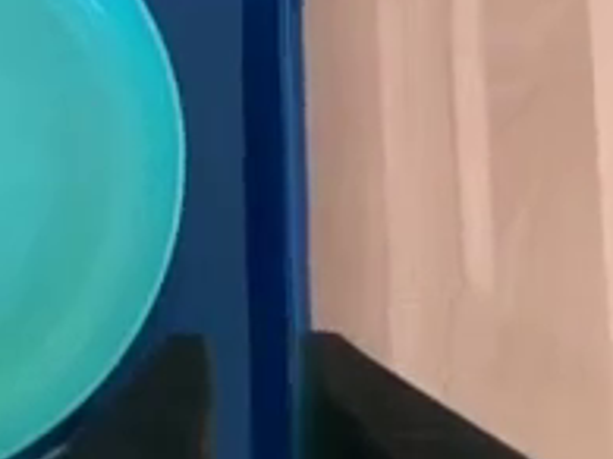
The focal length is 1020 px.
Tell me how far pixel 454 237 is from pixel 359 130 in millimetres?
60

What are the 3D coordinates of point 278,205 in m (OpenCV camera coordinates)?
(-0.013, -0.009, 0.414)

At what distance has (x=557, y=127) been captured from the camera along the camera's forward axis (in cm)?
45.9

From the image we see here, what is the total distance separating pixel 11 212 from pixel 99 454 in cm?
33.5

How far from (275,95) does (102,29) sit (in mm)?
74

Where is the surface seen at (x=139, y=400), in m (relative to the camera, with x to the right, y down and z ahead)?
(-0.014, 0.014, 0.085)

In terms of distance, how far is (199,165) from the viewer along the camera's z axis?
0.422m

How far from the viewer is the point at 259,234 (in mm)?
420

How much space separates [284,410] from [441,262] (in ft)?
0.306

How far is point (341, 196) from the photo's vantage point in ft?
1.435

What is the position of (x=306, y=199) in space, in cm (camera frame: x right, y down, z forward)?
(-0.2, -1.2, 41.6)

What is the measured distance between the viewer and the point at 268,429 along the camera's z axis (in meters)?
0.414

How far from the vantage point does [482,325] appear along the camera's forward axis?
0.446 m

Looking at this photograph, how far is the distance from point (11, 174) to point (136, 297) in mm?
71

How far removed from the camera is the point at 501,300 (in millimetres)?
449

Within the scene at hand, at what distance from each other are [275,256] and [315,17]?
10.6 cm

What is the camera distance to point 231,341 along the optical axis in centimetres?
41.9

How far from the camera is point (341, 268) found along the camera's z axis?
435 millimetres
